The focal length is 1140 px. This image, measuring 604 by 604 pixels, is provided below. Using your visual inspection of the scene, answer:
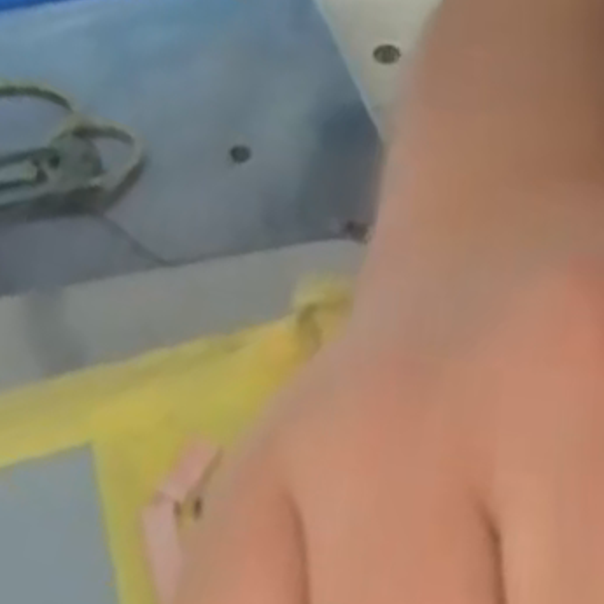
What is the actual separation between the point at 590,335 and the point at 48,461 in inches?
10.21

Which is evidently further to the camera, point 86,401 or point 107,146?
point 107,146

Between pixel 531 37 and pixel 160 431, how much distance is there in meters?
0.166

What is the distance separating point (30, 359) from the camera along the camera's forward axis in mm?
377

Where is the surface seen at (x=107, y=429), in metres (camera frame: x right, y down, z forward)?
(-0.059, 0.038, 0.352)

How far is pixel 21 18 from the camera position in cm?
46.1

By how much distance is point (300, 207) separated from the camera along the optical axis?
1.298ft

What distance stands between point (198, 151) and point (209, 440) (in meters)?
0.118

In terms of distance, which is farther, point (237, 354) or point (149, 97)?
point (149, 97)

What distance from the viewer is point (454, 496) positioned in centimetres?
11.5

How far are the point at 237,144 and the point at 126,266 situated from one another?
62mm

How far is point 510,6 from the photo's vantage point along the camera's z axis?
0.278 m

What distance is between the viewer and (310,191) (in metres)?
0.399

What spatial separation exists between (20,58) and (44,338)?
12.4 centimetres

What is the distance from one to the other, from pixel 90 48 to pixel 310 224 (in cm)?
12.5

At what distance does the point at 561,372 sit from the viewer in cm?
11.4

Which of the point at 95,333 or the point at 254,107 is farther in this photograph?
the point at 254,107

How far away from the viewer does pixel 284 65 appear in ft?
1.456

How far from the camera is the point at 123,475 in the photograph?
1.128ft

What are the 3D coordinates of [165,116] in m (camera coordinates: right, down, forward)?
(-0.051, -0.069, 0.423)

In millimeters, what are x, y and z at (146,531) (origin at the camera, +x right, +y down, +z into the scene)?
(-44, 65, 334)
